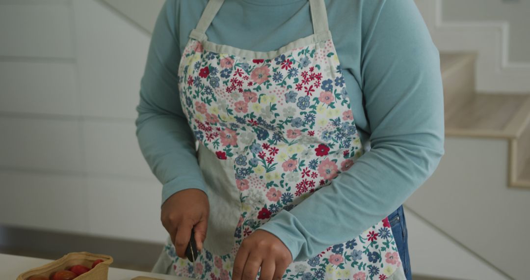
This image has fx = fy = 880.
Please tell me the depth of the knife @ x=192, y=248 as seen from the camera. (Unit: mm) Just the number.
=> 1872
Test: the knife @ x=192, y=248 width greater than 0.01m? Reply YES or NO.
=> YES.
